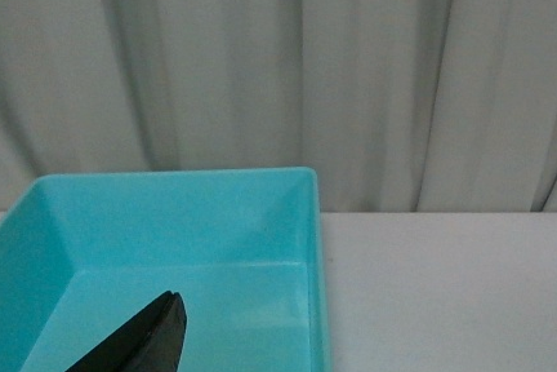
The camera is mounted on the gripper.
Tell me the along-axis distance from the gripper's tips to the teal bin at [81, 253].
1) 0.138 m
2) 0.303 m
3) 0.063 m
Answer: 2) 0.303 m
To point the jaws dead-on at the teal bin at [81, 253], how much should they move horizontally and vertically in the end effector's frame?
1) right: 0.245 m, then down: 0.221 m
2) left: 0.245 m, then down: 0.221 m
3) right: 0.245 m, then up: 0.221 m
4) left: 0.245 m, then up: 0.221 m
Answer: 2) left: 0.245 m, then down: 0.221 m
